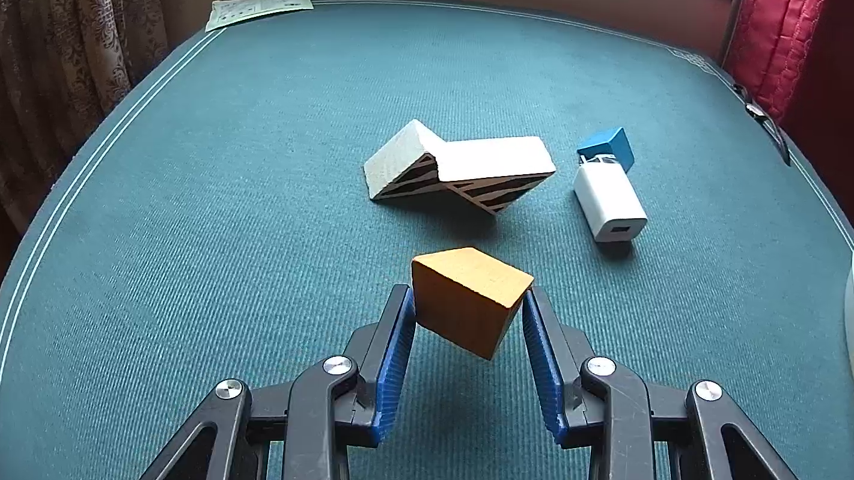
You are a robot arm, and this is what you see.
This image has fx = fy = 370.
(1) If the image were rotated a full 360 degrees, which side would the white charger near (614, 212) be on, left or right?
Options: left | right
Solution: right
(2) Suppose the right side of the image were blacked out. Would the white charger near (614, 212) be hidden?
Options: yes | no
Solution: yes
